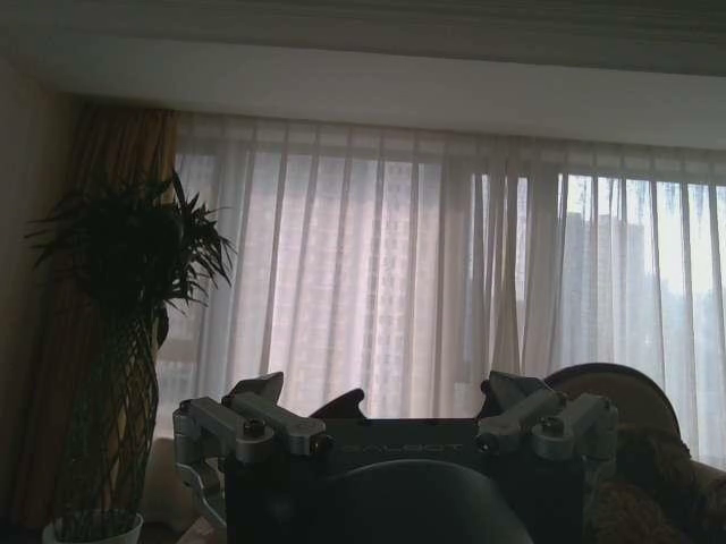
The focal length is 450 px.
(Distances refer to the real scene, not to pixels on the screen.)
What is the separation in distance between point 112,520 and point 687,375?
2898 mm

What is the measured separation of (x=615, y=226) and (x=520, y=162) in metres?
0.669

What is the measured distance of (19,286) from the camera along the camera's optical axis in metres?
2.176

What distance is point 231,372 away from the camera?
2.448 m

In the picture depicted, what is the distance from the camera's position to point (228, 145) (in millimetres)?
2624

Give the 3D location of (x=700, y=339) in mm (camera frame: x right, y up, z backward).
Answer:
(1893, -351, -2500)

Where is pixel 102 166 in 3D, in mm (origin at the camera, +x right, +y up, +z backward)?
(-1417, 603, -2403)

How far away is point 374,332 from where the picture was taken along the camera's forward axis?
2487 mm

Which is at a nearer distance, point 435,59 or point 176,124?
point 435,59

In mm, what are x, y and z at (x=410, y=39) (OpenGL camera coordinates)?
(179, 938, -1751)

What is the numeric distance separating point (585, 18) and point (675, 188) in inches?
55.36

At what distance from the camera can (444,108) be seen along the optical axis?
7.237 ft

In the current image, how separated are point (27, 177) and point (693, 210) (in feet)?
11.814

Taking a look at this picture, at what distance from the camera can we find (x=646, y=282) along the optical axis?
2.552 meters

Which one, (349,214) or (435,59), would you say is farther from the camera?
(349,214)

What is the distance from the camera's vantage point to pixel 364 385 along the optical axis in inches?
96.59

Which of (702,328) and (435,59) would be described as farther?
(702,328)

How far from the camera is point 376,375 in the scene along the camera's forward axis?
246.0 cm

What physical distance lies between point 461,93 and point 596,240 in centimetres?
123.5

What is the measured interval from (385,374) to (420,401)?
0.242 metres

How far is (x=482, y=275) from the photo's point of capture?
8.307 ft
